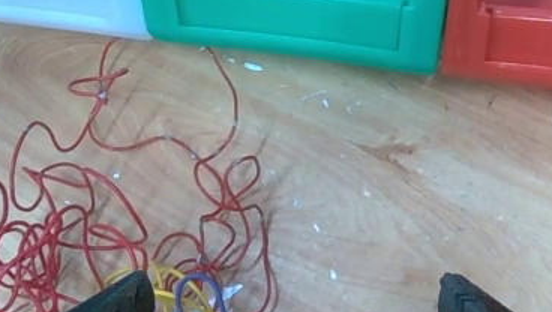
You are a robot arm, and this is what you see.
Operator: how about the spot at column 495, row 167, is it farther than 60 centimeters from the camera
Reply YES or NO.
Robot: NO
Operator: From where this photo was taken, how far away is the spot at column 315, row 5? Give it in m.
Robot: 0.247 meters
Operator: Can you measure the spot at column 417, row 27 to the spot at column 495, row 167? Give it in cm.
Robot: 6.7 centimeters
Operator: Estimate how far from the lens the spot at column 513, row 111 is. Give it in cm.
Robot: 26.2 centimeters
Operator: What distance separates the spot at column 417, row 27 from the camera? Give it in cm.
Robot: 23.5 centimeters
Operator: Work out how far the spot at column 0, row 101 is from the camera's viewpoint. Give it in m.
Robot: 0.324 meters
